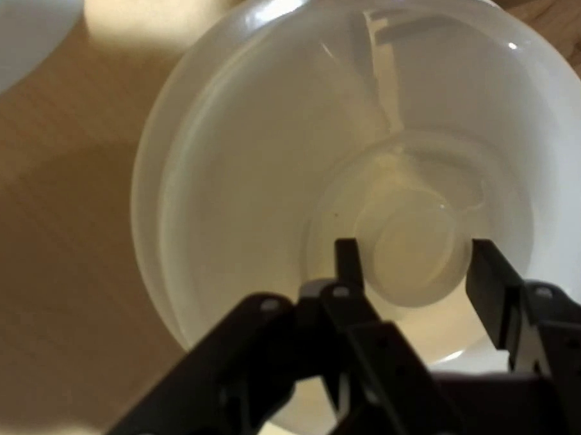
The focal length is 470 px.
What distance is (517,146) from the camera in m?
0.17

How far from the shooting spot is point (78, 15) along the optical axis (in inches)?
10.11

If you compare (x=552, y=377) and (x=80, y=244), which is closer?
(x=552, y=377)

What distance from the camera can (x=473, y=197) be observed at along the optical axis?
17.6cm

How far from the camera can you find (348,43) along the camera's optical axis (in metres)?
0.17

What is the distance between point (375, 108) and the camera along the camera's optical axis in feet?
0.56

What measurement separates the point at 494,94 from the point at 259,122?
8.7cm

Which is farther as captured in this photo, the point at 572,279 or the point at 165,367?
the point at 165,367

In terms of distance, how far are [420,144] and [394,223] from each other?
0.03 metres

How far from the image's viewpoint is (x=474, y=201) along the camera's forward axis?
17.6cm

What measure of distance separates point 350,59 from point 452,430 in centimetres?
13.1

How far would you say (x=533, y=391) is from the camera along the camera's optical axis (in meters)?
0.09

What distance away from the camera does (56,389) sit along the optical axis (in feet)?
0.98

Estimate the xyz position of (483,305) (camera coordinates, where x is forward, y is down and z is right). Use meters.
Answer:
(0.148, 0.029, 0.062)

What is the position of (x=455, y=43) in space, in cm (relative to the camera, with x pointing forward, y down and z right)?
(16.4, -6.2, 5.9)

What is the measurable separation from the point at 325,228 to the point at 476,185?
0.06 m

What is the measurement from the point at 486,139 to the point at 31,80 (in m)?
0.23

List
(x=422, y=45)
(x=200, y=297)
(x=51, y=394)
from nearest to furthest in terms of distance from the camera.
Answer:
(x=422, y=45) → (x=200, y=297) → (x=51, y=394)

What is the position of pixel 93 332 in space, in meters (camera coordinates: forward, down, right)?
(0.296, 0.070, -0.119)

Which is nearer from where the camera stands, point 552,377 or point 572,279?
point 552,377

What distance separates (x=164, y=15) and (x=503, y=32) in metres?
0.18

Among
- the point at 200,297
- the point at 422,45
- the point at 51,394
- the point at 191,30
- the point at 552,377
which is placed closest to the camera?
the point at 552,377

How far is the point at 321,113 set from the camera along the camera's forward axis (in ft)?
0.57
